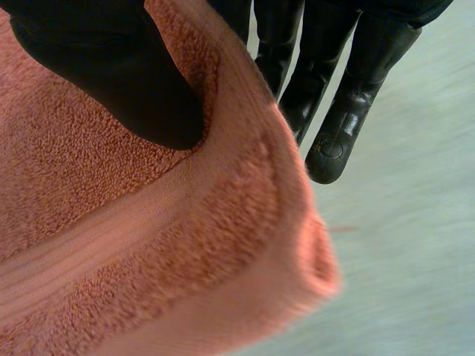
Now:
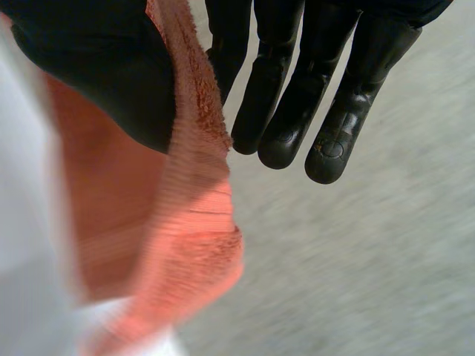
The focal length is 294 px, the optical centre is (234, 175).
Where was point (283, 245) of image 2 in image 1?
[343, 249]
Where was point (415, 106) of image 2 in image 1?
out of view
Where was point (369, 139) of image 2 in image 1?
[465, 148]
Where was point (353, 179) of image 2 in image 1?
[436, 190]
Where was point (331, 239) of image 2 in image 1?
[398, 252]
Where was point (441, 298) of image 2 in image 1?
out of view
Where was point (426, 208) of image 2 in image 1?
out of view
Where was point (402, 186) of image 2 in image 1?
out of view
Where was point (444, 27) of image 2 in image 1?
out of view
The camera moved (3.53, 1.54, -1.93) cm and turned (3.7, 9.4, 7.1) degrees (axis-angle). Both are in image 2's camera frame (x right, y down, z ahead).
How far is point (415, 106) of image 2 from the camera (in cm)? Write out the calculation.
Same point in image 1: out of view, so can't triangulate
Estimated depth ≈ 57.8 cm
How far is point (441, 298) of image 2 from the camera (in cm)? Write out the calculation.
Same point in image 1: out of view, so can't triangulate
Estimated depth ≈ 59.6 cm
